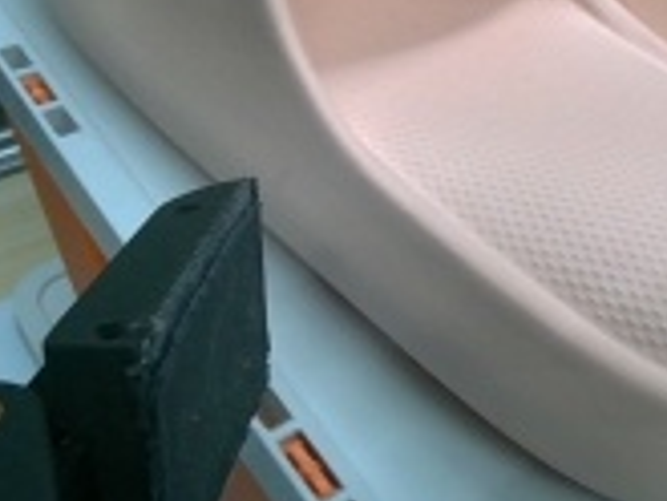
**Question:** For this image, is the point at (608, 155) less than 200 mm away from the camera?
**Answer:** Yes

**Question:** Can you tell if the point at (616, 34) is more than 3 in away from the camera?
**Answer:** Yes

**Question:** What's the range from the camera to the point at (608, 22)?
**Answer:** 18.0 cm.

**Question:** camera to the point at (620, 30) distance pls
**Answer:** 17.9 cm, roughly.

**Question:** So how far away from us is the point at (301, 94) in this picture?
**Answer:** I'd say 14.7 cm.

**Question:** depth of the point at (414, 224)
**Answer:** About 13.8 cm.

